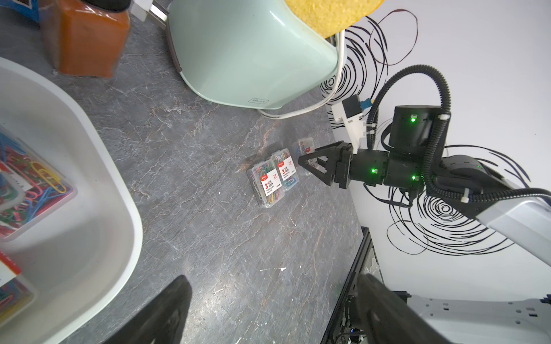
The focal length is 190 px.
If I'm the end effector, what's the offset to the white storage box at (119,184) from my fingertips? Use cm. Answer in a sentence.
Move 11.6 cm left, 1.6 cm up and 6.3 cm forward.
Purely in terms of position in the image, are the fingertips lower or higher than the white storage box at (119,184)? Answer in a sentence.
The fingertips are lower in the image.
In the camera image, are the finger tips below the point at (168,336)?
No.
